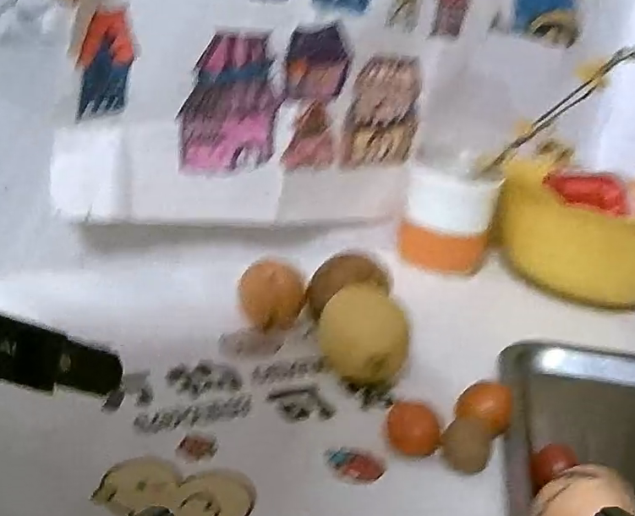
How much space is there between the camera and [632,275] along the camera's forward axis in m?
0.513

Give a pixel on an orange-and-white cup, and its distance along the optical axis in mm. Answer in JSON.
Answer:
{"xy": [450, 225], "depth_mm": 541}

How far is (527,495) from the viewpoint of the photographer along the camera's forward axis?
10.82 inches

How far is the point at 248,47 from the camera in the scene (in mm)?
459

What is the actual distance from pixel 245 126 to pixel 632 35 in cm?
47.7

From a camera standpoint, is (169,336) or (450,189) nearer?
(169,336)

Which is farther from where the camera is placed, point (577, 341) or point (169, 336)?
point (577, 341)

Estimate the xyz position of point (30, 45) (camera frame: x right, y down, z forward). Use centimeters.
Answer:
(-20.1, -15.5, 39.4)

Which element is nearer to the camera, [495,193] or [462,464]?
[462,464]

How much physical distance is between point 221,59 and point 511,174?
10.67 inches

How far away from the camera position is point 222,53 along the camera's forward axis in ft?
1.489

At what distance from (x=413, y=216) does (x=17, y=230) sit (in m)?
0.333

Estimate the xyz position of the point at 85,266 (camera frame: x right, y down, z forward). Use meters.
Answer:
(-0.180, 0.002, 0.468)

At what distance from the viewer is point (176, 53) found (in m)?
0.442

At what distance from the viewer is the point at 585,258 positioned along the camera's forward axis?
51.5 centimetres

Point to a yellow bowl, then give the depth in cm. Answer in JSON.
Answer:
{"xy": [589, 250], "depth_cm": 50.9}

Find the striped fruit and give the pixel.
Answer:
[580,504]

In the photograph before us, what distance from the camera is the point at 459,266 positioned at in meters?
0.558

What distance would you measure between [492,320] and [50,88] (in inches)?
15.09

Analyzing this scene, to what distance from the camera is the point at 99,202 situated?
1.458ft
